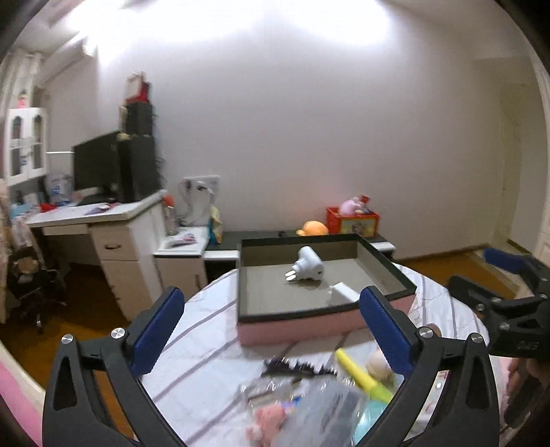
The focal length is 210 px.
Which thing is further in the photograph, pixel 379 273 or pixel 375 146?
pixel 375 146

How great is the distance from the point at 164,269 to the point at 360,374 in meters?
1.175

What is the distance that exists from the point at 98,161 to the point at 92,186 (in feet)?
0.618

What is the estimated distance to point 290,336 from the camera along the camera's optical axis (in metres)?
0.260

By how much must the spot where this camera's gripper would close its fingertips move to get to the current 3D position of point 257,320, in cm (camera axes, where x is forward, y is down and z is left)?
(11.4, 8.1, 1.5)

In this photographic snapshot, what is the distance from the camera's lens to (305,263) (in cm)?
38.9

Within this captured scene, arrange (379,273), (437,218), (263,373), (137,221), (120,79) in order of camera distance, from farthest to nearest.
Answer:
1. (437,218)
2. (120,79)
3. (137,221)
4. (379,273)
5. (263,373)

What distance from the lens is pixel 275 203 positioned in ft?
4.690

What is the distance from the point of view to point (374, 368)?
0.600 ft

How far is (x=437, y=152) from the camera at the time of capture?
1353 mm

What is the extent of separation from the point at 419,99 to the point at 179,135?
1890 mm

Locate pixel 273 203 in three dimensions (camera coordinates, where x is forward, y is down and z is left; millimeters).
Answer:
(1428, -157, -24)

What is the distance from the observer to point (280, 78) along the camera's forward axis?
3.711 ft

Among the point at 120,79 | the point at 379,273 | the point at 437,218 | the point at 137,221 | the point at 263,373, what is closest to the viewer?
the point at 263,373

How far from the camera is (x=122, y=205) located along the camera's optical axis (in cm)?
95.2

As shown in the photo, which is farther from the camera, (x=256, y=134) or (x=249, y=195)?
(x=249, y=195)

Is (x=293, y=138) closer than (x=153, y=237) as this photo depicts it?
No

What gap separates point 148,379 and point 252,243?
33.8 centimetres

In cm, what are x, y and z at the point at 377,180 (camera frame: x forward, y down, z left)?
(141.9, -34.4, -81.1)

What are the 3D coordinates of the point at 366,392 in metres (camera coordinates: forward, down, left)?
(0.164, 0.186, -0.108)

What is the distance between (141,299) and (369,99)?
1.978m

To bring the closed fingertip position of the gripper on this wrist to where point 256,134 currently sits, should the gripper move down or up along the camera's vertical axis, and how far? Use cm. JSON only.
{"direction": "up", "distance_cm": 62.1}

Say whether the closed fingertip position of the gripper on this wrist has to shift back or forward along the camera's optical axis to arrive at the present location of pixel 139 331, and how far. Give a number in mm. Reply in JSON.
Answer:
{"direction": "back", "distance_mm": 67}

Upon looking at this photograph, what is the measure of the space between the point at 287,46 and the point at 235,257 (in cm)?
141.1

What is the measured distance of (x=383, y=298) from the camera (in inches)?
3.52

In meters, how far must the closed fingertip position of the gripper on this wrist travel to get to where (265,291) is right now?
0.258

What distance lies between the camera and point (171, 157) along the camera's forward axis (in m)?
1.261
